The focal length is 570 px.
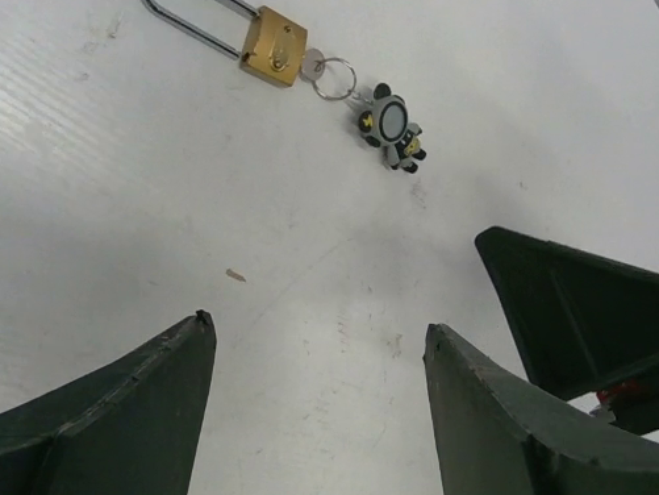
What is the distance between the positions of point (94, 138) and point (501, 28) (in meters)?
0.268

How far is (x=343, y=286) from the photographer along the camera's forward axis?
0.335 metres

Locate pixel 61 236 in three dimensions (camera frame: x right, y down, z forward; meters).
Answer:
(-0.115, -0.005, 0.245)

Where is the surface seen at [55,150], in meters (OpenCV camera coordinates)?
(-0.114, -0.040, 0.238)

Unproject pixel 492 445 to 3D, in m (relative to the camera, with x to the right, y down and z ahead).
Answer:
(0.024, 0.029, 0.081)

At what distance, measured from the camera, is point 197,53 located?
26.6 centimetres

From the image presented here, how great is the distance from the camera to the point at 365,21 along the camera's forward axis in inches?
12.37

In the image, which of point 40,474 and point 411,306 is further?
point 411,306

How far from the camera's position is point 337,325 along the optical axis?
0.337m

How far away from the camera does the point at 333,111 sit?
1.023ft

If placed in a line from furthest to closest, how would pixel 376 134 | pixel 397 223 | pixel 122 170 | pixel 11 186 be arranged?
1. pixel 397 223
2. pixel 376 134
3. pixel 122 170
4. pixel 11 186

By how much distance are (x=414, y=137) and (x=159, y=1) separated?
5.93 inches

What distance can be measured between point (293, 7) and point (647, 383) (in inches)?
9.19

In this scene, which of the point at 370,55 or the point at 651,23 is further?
the point at 651,23

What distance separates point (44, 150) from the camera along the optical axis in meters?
0.236

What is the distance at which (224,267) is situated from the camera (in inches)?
11.41

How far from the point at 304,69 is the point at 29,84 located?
5.02 inches

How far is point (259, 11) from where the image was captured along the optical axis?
271 millimetres

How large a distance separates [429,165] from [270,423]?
0.599ft

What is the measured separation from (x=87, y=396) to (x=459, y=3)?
0.334m

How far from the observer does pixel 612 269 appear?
0.698 ft

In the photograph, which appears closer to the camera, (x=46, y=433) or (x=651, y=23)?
(x=46, y=433)

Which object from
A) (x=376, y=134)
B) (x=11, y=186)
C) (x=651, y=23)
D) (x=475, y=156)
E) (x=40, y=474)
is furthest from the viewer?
(x=651, y=23)
